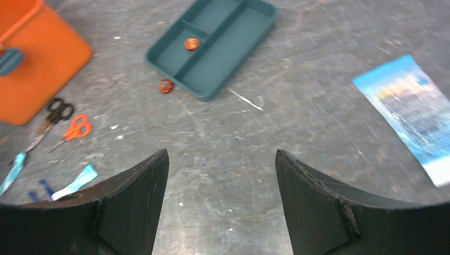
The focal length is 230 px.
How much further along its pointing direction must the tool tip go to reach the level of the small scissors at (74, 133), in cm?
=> 17 centimetres
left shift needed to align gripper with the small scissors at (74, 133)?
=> yes
